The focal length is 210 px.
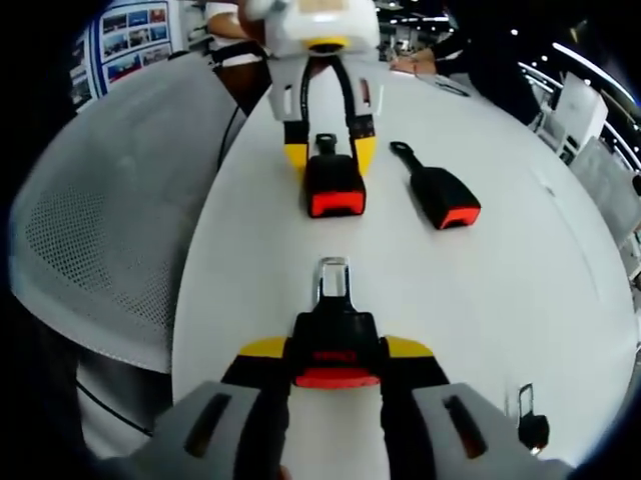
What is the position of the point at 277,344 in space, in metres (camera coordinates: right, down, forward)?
(-0.024, 0.049, 0.094)

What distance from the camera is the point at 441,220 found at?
166mm

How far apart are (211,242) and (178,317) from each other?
0.074 metres

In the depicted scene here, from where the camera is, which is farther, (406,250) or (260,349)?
(406,250)

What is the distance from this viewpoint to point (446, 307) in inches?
5.47

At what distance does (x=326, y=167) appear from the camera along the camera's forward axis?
0.183m

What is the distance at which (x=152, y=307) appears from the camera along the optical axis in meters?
0.129

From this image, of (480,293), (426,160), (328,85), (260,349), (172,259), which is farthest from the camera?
(328,85)

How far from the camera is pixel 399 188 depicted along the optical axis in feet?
0.691

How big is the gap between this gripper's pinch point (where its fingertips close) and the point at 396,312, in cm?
4.9

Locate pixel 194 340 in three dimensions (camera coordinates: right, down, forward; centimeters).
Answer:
(-9.9, 7.1, 12.4)

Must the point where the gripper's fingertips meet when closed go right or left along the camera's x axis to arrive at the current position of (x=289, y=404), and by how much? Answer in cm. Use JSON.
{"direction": "left", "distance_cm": 2.8}

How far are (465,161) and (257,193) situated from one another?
29.6cm

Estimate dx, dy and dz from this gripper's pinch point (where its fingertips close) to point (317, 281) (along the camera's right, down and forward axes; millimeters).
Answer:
(-11, -36, 28)

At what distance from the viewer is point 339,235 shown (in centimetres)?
17.6

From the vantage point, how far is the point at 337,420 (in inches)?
3.87

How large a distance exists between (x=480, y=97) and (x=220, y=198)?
51.49 inches

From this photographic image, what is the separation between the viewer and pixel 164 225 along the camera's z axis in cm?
17.2

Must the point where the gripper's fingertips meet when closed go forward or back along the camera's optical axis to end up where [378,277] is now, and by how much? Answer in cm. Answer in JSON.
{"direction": "forward", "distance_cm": 2.9}

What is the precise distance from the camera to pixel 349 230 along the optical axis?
7.06 inches

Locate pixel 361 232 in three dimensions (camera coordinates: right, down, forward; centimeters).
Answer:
(2.8, -1.1, 17.8)

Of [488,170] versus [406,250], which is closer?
[406,250]

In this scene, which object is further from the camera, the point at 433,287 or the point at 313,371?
the point at 433,287

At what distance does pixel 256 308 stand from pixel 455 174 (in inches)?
10.85

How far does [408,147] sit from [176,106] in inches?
12.93

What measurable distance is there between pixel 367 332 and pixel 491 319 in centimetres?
11.4

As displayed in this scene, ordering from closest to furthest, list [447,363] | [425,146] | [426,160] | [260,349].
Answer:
[260,349]
[447,363]
[426,160]
[425,146]
